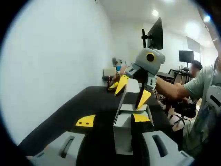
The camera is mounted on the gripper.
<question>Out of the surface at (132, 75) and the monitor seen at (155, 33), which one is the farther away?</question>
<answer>The monitor seen at (155, 33)</answer>
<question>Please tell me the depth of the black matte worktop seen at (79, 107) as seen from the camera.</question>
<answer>Roughly 429 mm</answer>
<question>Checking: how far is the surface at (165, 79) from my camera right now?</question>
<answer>Roughly 624 mm</answer>
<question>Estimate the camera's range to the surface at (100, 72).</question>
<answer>Roughly 1252 mm</answer>
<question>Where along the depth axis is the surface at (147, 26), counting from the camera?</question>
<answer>Roughly 1659 mm</answer>
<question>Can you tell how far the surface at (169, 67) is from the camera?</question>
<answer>Roughly 1979 mm</answer>
